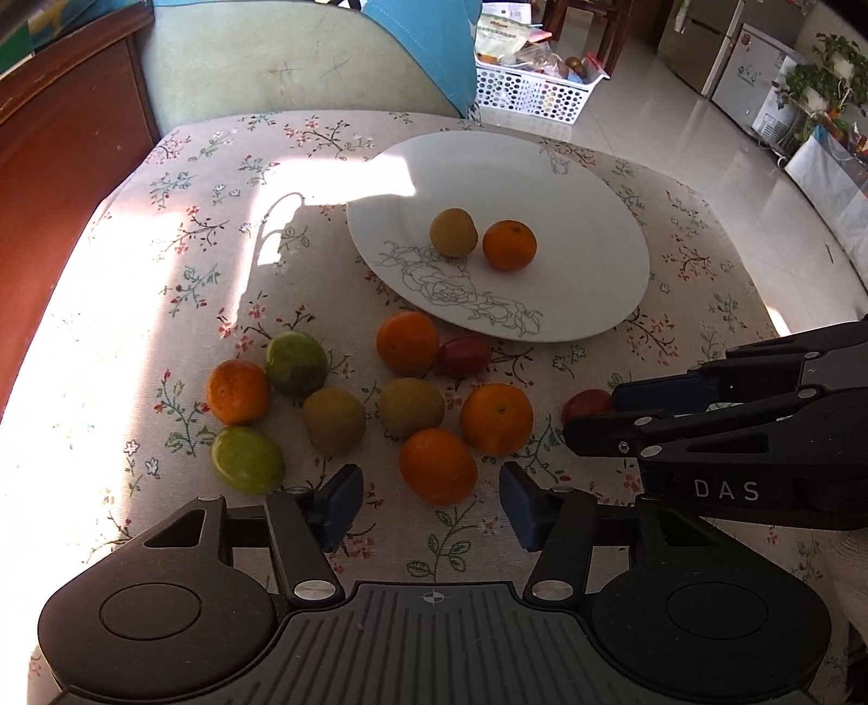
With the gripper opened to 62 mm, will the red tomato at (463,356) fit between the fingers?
Yes.
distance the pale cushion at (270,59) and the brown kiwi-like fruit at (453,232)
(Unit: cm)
25.9 cm or so.
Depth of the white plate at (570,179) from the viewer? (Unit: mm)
The depth is 281 mm.
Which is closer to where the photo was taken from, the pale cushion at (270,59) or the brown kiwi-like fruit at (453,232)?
I'd say the brown kiwi-like fruit.
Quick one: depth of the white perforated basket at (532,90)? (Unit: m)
Its depth is about 0.962 m.
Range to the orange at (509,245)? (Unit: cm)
It's 21.7 cm away.
